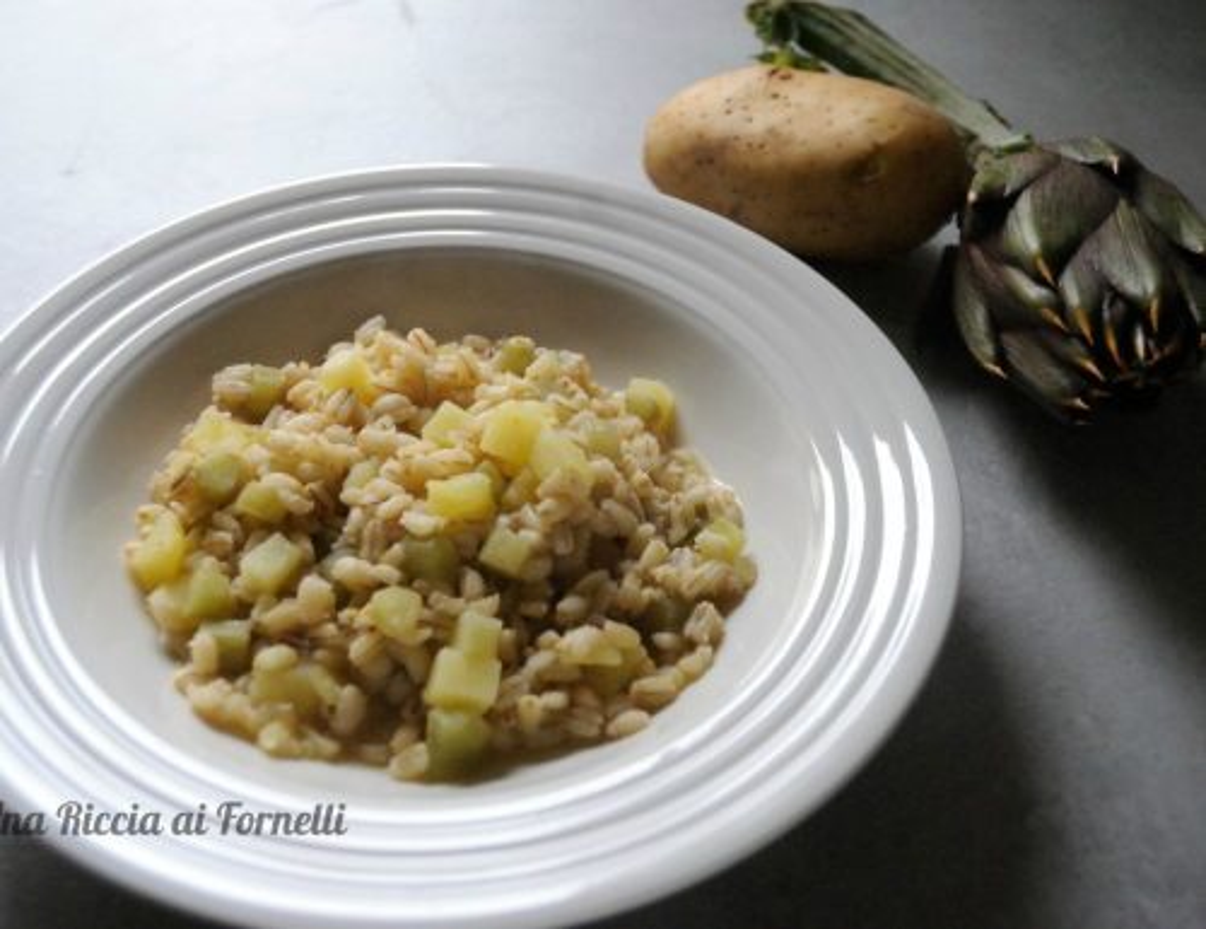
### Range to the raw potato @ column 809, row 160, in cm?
58.8 cm

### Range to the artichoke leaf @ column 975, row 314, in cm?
57.8 cm

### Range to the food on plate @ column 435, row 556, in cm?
47.8 cm

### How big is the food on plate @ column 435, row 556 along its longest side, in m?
0.151 m

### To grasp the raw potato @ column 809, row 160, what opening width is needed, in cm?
5.2 cm

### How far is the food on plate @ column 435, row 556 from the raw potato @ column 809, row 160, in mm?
184 mm

